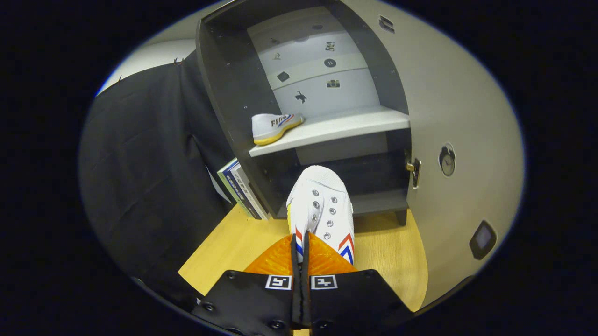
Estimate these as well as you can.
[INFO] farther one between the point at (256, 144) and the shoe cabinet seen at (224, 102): the point at (256, 144)
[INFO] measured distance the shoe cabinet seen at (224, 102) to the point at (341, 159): 417 millimetres
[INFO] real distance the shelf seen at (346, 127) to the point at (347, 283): 268 millimetres
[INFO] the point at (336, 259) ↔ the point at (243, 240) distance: 462 millimetres
